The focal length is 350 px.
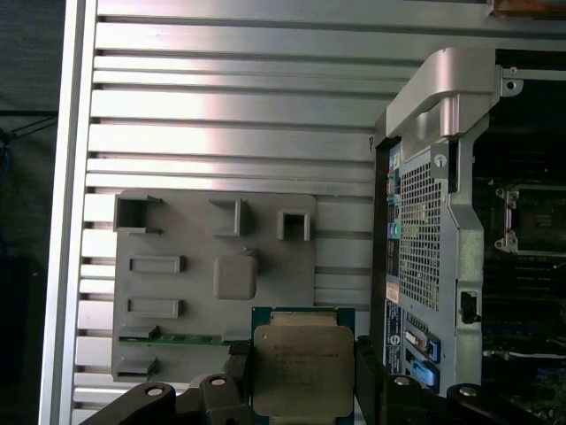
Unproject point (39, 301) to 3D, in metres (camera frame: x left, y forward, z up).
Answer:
(0.853, 1.224, -0.301)

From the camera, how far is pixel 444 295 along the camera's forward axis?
237 millimetres

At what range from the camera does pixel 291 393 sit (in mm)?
147

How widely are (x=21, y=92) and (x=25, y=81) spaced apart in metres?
0.04

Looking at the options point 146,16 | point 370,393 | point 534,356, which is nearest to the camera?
point 370,393

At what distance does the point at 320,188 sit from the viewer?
0.39 metres

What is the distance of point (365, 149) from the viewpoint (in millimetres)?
396

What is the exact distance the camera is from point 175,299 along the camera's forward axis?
1.232 feet

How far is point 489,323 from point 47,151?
1.44 m

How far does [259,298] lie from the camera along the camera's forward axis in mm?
382

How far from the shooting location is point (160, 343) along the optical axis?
1.179 ft

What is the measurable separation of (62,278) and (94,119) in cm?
18.4

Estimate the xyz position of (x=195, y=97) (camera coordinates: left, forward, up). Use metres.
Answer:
(0.099, 0.400, 0.135)

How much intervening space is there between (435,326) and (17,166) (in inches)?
58.75

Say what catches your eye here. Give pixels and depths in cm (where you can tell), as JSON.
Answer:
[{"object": "fixture", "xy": [213, 275]}, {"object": "cpu", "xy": [301, 350], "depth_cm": 14.8}]

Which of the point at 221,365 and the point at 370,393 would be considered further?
the point at 221,365

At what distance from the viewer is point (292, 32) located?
1.321 ft

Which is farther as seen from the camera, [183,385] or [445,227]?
[183,385]
